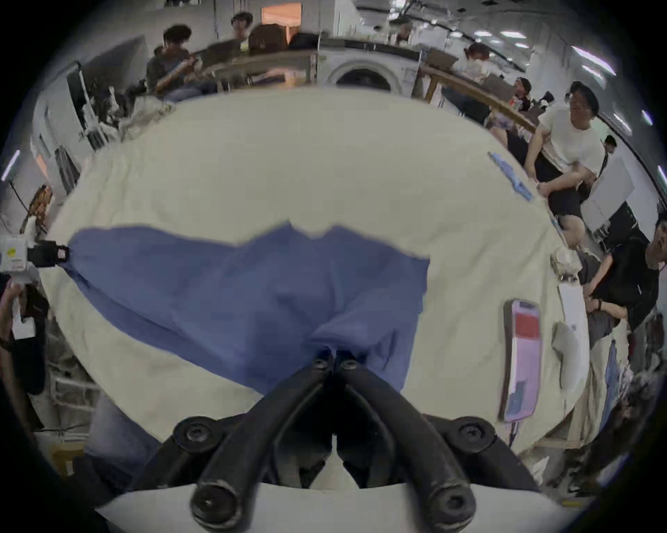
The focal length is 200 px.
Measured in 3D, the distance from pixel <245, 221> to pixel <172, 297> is 12.4cm.
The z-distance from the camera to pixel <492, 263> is 22.3cm.
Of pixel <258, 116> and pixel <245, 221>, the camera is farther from pixel <258, 116>.
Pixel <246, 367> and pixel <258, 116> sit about 55.4cm from each other.
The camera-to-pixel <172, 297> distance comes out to 14.8cm.
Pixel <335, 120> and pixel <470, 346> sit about 49.8cm from each other.
